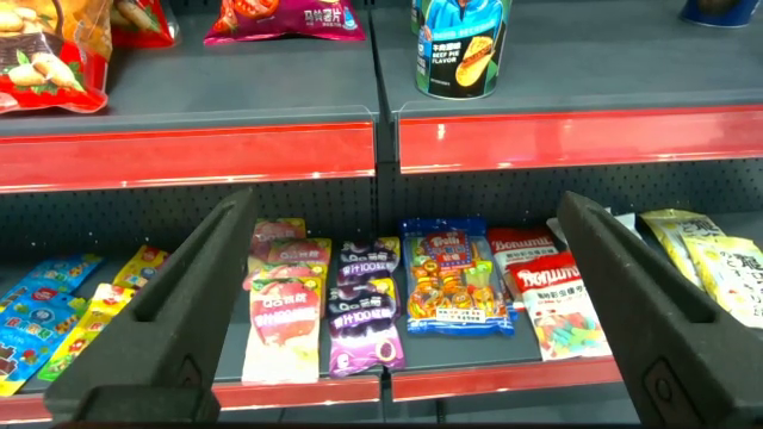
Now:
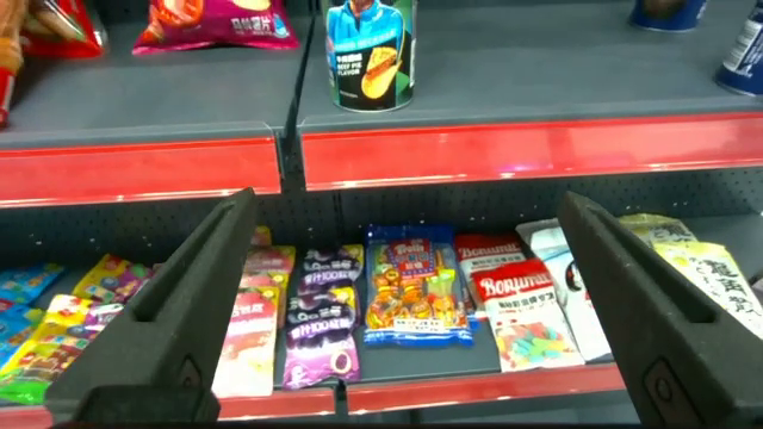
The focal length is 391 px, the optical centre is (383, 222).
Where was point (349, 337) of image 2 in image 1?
[392, 327]
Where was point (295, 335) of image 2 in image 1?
[338, 324]
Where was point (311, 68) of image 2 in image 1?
[385, 58]
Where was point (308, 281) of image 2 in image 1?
[346, 273]
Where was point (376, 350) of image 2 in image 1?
[419, 339]
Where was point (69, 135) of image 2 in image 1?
[174, 117]
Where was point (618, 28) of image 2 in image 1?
[669, 23]
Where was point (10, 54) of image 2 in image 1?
[103, 42]
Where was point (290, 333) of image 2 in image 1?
[333, 322]
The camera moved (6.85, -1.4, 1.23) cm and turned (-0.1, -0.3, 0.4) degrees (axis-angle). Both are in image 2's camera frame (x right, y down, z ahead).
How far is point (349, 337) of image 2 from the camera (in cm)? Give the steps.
In image 1: (392, 327)
Lens distortion: small
Without the rotation = (392, 327) rotated by (0.1, 0.3, -0.4) degrees = (395, 326)
Parallax in x = 395 − 349 = 46 px
Pixels from centre = 395 − 383 = 12 px
Depth = (focal length × move right − pixels from centre × move ahead) ÷ parallax = (391 × 6.85 − 12 × 1.23) ÷ 46 = (2678.35 − 14.76) ÷ 46 = 2663.59 ÷ 46 = 57.9 cm
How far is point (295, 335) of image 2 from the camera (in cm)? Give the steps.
In image 1: (338, 324)
Lens distortion: small
Without the rotation = (338, 324) rotated by (0.1, 0.3, -0.4) degrees = (341, 324)
Parallax in x = 341 − 295 = 46 px
Pixels from centre = 341 − 383 = -42 px
Depth = (focal length × move right − pixels from centre × move ahead) ÷ parallax = (391 × 6.85 − (-42) × 1.23) ÷ 46 = (2678.35 − (-51.66)) ÷ 46 = 2730.01 ÷ 46 = 59.3 cm
